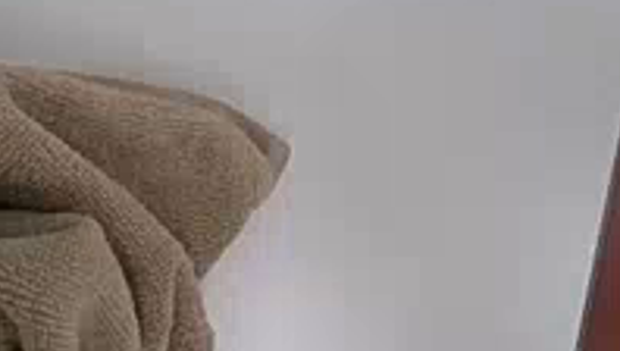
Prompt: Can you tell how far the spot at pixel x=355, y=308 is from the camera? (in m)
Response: 0.346 m

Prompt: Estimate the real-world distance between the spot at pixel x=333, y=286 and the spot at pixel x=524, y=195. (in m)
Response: 0.145 m

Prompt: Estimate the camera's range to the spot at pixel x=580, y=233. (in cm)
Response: 46.1 cm

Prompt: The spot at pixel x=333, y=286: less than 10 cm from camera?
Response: no

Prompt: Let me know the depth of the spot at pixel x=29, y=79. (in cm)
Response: 21.5 cm

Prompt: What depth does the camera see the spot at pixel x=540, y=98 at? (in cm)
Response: 40.4 cm

